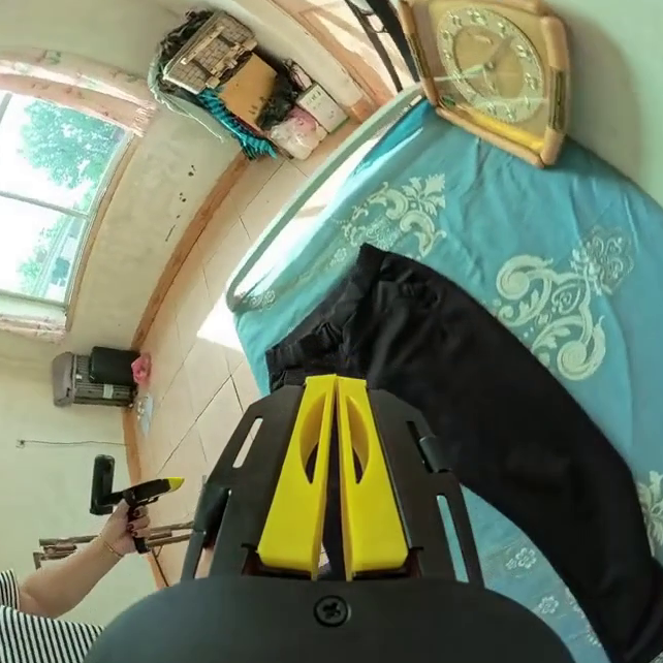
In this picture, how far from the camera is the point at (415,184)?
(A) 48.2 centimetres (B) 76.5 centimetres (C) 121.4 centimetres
(B) 76.5 centimetres
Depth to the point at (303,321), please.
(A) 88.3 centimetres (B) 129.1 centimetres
(A) 88.3 centimetres
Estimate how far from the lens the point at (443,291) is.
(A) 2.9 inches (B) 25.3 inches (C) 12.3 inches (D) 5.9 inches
(B) 25.3 inches
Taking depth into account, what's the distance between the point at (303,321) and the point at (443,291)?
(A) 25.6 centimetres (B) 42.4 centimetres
(B) 42.4 centimetres
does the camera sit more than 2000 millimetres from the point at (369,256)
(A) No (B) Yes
(A) No
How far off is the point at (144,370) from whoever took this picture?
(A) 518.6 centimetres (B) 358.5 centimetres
(B) 358.5 centimetres
